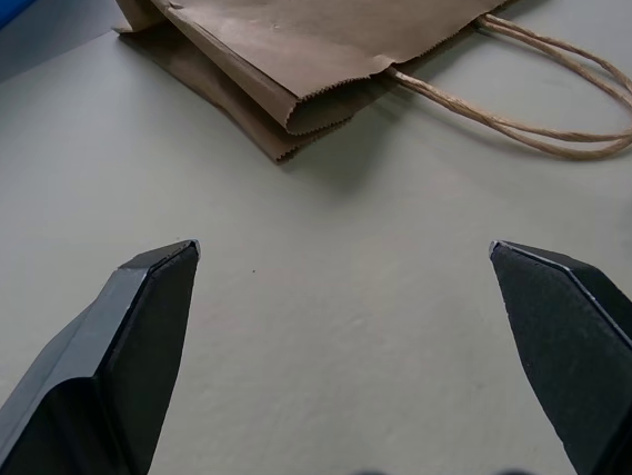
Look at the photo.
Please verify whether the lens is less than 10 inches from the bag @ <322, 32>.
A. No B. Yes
B
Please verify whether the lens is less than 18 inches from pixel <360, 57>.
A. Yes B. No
A
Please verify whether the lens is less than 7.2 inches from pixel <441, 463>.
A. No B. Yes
B
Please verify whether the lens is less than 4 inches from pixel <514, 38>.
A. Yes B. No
B
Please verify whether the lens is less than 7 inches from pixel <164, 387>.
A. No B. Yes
B
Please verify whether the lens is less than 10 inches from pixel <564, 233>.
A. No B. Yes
B
